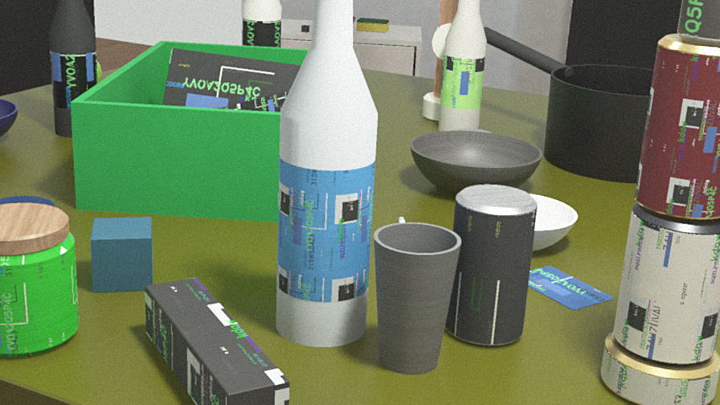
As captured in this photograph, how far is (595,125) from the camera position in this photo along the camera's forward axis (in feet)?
3.999

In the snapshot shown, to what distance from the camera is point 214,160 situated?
3.330 ft

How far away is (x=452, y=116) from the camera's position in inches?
55.24

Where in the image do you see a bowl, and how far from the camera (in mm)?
(473, 155), 1229 mm

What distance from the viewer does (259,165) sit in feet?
3.327

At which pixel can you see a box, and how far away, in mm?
(210, 348), 673 mm

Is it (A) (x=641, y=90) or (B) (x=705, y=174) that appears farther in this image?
(A) (x=641, y=90)

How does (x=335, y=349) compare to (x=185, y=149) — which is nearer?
(x=335, y=349)

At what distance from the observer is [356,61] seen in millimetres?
728

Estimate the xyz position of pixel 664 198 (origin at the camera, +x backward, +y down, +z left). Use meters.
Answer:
(-0.665, -0.003, -0.212)

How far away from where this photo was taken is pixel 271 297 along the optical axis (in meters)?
0.855

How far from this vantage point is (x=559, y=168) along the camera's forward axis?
127.6 centimetres

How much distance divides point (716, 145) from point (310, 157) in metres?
0.288

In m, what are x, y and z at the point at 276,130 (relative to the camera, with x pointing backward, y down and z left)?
(-1.001, -0.075, 0.087)

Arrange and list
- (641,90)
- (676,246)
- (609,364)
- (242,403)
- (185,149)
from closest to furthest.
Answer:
(242,403) < (676,246) < (609,364) < (185,149) < (641,90)

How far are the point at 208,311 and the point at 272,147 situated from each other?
0.314m

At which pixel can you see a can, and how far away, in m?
[492, 264], 0.757 m

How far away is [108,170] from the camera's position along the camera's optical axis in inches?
40.36

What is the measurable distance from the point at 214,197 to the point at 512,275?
1.281 ft

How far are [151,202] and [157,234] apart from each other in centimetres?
6.1
